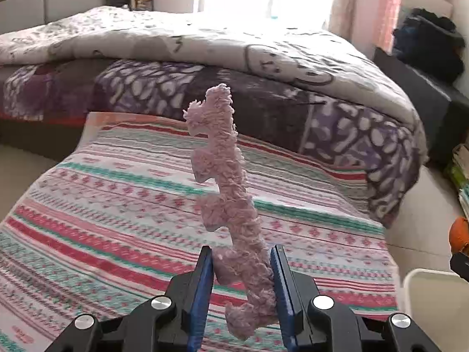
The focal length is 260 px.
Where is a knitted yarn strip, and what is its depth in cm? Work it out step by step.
Location: (233, 203)
Edges: (202, 219), (254, 206)
Apparent span = sqrt((254 - 202)^2 + (219 - 206)^2) = 54 px
Actual span ≈ 2.7 cm
Depth = focal length * actual span / apparent span = 260 * 2.7 / 54 = 13.0 cm
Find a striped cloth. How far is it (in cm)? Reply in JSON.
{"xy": [101, 232], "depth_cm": 31.2}
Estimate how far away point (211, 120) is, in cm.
14.1
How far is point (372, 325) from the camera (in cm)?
6.8
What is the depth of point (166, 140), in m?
0.478
